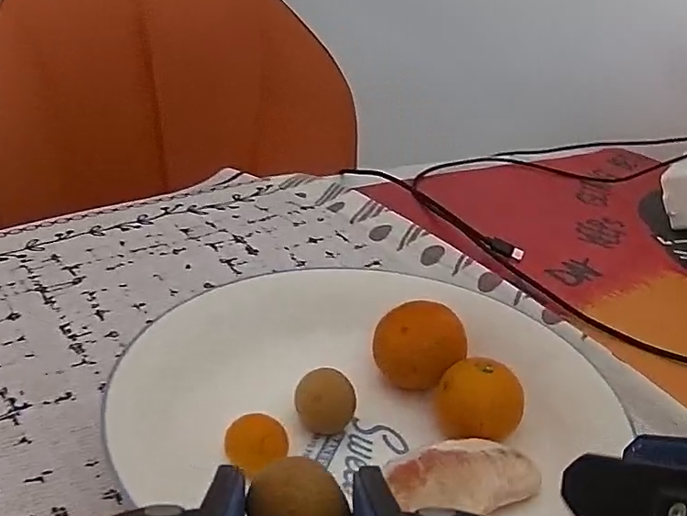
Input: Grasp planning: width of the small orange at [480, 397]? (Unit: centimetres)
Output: 3.7cm
